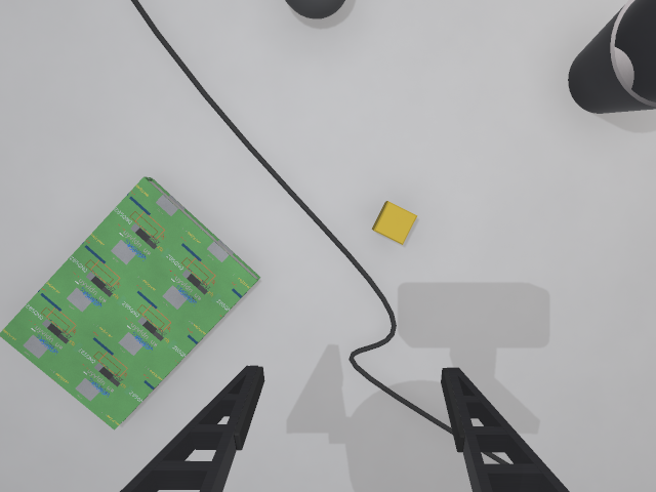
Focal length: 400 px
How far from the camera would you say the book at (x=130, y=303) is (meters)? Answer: Roughly 0.361 meters.
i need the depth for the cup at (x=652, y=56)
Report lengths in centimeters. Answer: Roughly 30.8 centimeters.
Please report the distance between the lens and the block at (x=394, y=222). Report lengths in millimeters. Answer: Roughly 330 millimeters.
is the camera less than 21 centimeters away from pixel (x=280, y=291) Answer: Nope.
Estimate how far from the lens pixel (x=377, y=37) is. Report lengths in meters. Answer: Roughly 0.341 meters.
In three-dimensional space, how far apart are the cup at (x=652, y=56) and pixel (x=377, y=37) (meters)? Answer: Roughly 0.228 meters.
